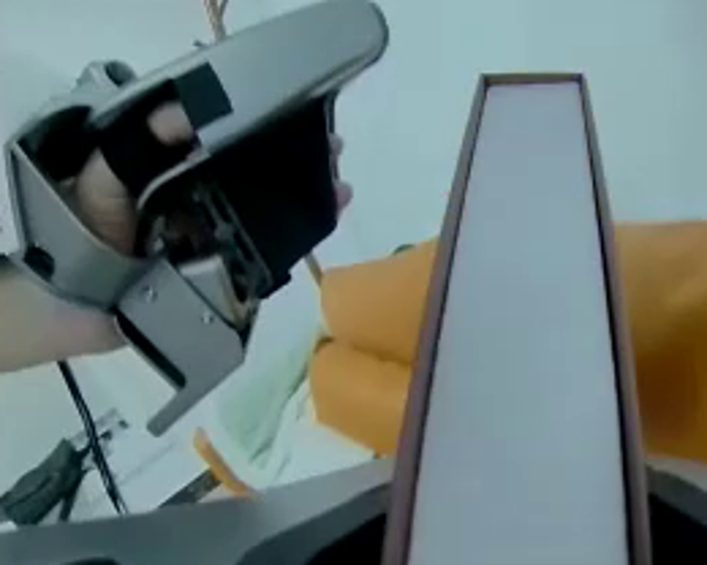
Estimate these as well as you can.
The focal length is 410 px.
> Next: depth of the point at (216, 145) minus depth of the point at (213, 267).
-2.3 centimeters
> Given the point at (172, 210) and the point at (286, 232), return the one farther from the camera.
the point at (286, 232)
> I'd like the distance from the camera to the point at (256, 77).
13.5 centimeters
